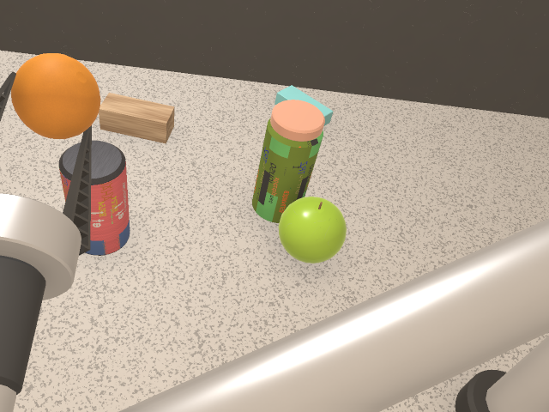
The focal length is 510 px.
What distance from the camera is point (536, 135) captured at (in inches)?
35.22

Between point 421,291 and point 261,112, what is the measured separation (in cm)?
62.1

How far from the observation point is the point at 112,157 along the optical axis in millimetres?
514

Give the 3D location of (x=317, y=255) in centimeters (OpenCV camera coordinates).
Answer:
(4.9, 5.6, 58.0)

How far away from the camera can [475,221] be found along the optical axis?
2.364 ft

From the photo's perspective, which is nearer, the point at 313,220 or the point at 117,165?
the point at 117,165

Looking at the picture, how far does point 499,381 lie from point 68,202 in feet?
1.35

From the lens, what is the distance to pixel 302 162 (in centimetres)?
57.7

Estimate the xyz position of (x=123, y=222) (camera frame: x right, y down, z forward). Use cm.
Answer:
(-16.8, 1.9, 56.0)

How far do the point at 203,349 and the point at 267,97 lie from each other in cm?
46.5

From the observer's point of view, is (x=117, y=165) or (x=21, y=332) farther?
(x=117, y=165)

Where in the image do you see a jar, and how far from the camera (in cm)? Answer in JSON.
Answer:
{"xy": [287, 157], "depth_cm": 56.9}

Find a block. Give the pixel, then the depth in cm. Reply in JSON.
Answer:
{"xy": [136, 118], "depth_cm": 69.9}

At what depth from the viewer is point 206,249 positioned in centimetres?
60.8

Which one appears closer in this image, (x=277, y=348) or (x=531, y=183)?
(x=277, y=348)

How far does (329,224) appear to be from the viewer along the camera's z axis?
57.5cm

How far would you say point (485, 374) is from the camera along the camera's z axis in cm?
51.8

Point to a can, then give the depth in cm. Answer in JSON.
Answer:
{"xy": [103, 195], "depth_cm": 50.5}

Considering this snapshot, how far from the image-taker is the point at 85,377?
0.48m

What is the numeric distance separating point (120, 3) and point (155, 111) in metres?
0.44
